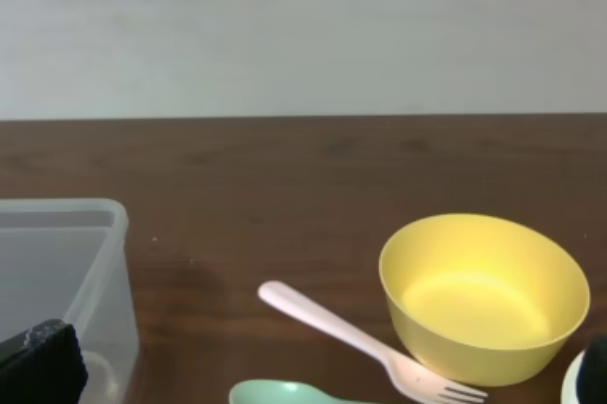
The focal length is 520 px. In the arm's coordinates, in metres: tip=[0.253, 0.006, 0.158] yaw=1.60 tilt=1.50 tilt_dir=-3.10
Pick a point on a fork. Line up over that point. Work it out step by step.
Fork: pixel (435, 391)
Where the gripper would land: below the image
Error right in the image ≈ 0.050 m
Error up in the image ≈ 0.129 m
Image right, in the arm's axes = (cos(yaw), sin(yaw)) = (cos(1.60), sin(1.60)) = (-0.029, 1.000)
Image up, in the arm's axes = (-sin(yaw), cos(yaw)) = (-1.000, -0.029)
Move = error right × image right + error up × image up = 0.050 × (-0.029, 1.000) + 0.129 × (-1.000, -0.029) = (-0.130, 0.046) m
New position = tip + move = (0.253, 0.006) + (-0.130, 0.046) = (0.123, 0.052) m
Length of the move = √((-0.130)² + 0.046²) = 0.138 m
Lined up already (within 0.02 m)? 0.138 ≥ 0.02, so no
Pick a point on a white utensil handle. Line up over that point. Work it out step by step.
White utensil handle: pixel (283, 297)
Where the gripper would land: below the image
Error right in the image ≈ -0.039 m
Error up in the image ≈ 0.203 m
Image right, in the arm's axes = (cos(yaw), sin(yaw)) = (cos(1.60), sin(1.60)) = (-0.029, 1.000)
Image up, in the arm's axes = (-sin(yaw), cos(yaw)) = (-1.000, -0.029)
Move = error right × image right + error up × image up = -0.039 × (-0.029, 1.000) + 0.203 × (-1.000, -0.029) = (-0.202, -0.045) m
New position = tip + move = (0.253, 0.006) + (-0.202, -0.045) = (0.051, -0.039) m
Length of the move = √((-0.202)² + (-0.045)²) = 0.207 m
Lined up already (within 0.02 m)? 0.207 ≥ 0.02, so no
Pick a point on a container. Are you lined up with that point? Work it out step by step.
Container: pixel (485, 286)
Where the gripper would land: below the image
Error right in the image ≈ 0.099 m
Error up in the image ≈ 0.215 m
Image right, in the arm's axes = (cos(yaw), sin(yaw)) = (cos(1.60), sin(1.60)) = (-0.029, 1.000)
Image up, in the arm's axes = (-sin(yaw), cos(yaw)) = (-1.000, -0.029)
Move = error right × image right + error up × image up = 0.099 × (-0.029, 1.000) + 0.215 × (-1.000, -0.029) = (-0.218, 0.093) m
New position = tip + move = (0.253, 0.006) + (-0.218, 0.093) = (0.035, 0.099) m
Length of the move = √((-0.218)² + 0.093²) = 0.237 m
Lined up (within 0.02 m)? 0.237 ≥ 0.02, so no
